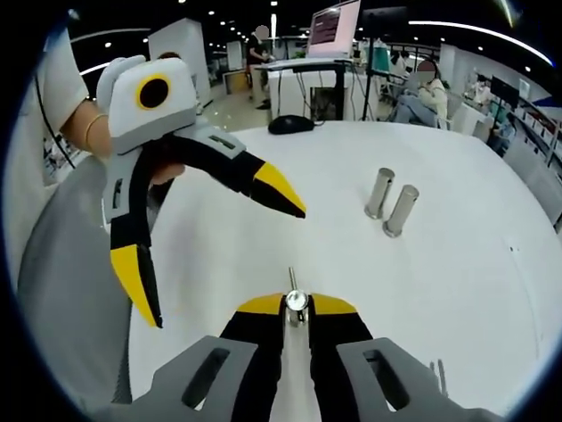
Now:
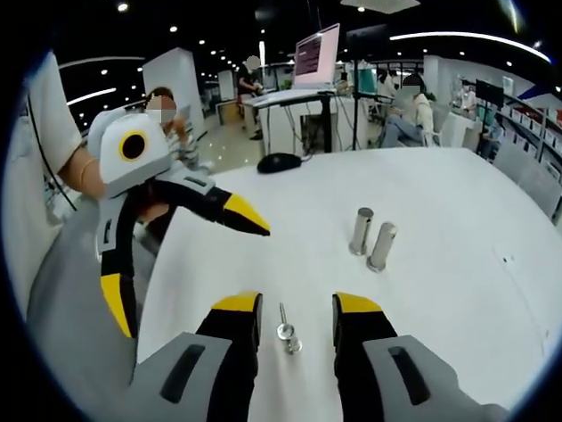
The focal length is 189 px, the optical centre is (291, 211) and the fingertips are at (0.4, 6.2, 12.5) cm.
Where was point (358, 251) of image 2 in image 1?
[374, 214]
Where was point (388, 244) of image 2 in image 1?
[409, 208]
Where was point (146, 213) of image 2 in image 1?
[159, 174]
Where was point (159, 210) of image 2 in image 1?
[175, 171]
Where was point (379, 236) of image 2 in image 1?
[400, 199]
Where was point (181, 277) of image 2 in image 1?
[191, 249]
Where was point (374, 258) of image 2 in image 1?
[392, 222]
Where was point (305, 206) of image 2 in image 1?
[318, 167]
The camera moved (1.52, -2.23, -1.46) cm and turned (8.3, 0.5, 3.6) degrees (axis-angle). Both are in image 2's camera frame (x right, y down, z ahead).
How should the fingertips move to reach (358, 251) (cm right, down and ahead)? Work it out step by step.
Same point in image 1: (374, 214)
Lens distortion: too large to triangulate
Depth: about 23.4 cm
Right of the camera: about 8.8 cm
Down from the camera: about 5.1 cm
Offset = (right, down, depth) - fingertips = (8.8, 5.1, 23.4) - (0.4, 6.2, 12.5) = (8.4, -1.1, 10.9) cm
Between the fingers? no
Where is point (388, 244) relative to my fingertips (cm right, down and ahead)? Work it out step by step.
Same point in image 1: (409, 208)
Lens distortion: too large to triangulate
Depth: about 18.5 cm
Right of the camera: about 10.6 cm
Down from the camera: about 3.6 cm
Offset = (right, down, depth) - fingertips = (10.6, 3.6, 18.5) - (0.4, 6.2, 12.5) = (10.2, -2.6, 6.0) cm
Between the fingers? no
